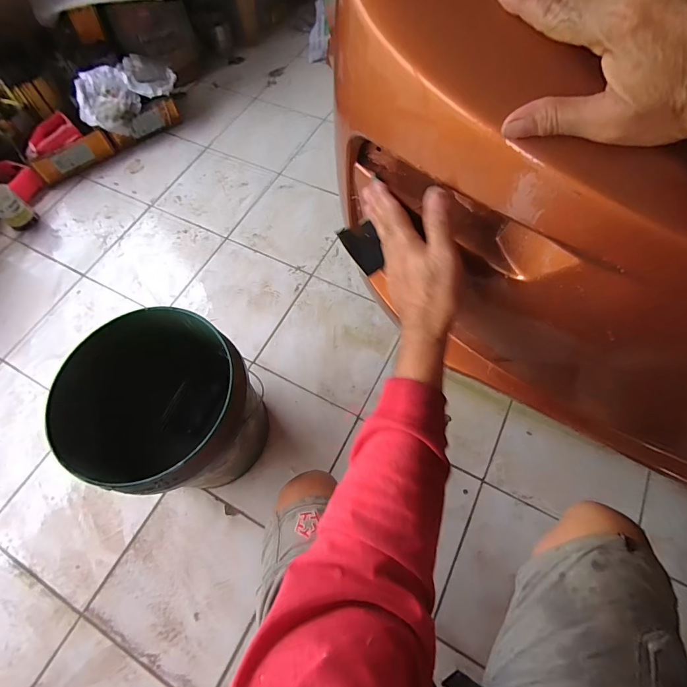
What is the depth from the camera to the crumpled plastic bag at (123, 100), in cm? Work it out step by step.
Opposite edges: (73, 82), (176, 82)
Real span across the line of sight: about 34.4 cm
Apparent span = 176 - 73 = 103 px
Focal length: about 370 px
Distance from the camera = focal length * real span / apparent span = 370 * 34.4 / 103 = 123.6 cm
